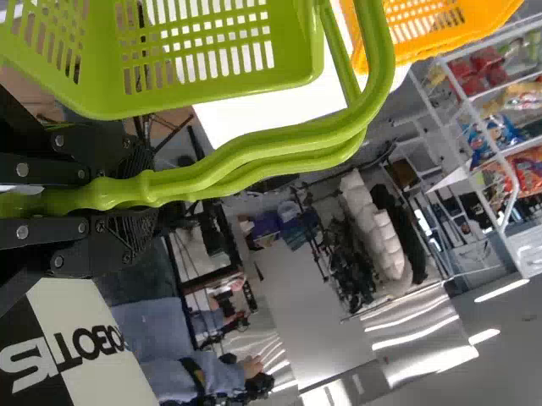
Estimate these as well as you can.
How far away from the viewer does the surface at <368, 244> sit in feet? Leave out the unit.
=> 11.5
So how far is the surface at <368, 244> from the surface at <539, 252> in feet? Leave out the unit.
=> 6.7
Looking at this photo, what's the depth of the surface at <434, 90> in feet? Leave out the unit.
=> 5.5
Measure the straight-line distance from the surface at <367, 203> to the surface at <400, 315>. I need it in feet. Leave out the unit.
=> 4.3
Find the distance between the surface at <238, 131> and the camera. I need it in feet. Leave out the unit.
=> 3.1
